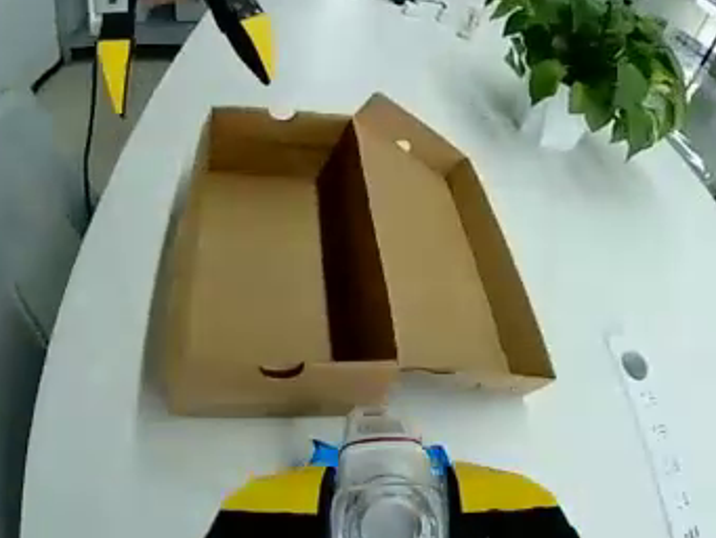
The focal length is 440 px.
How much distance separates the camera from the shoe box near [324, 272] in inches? 16.9
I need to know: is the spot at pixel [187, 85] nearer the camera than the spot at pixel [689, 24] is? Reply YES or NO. YES
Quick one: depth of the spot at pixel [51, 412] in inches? 11.0
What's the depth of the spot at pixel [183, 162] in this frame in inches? 19.4
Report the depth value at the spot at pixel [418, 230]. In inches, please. 16.1
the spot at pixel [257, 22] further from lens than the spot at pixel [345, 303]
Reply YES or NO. NO
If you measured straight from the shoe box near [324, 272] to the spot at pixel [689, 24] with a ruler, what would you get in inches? 262.9
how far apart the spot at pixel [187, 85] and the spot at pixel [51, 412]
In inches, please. 20.4
